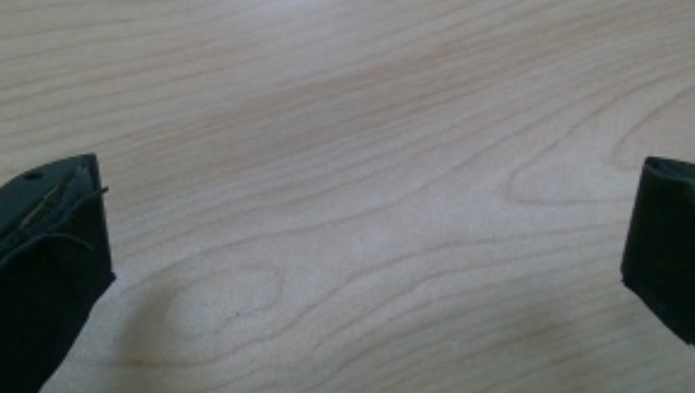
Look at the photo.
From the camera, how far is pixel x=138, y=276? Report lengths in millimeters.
Approximately 116 millimeters.
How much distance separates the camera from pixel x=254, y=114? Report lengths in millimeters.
138 millimeters or so.
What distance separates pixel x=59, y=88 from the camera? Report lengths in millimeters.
Maybe 138 millimeters.
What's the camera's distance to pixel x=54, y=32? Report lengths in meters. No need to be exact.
About 0.15 meters.
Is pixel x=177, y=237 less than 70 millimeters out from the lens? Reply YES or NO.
NO
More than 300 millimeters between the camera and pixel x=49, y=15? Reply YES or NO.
NO
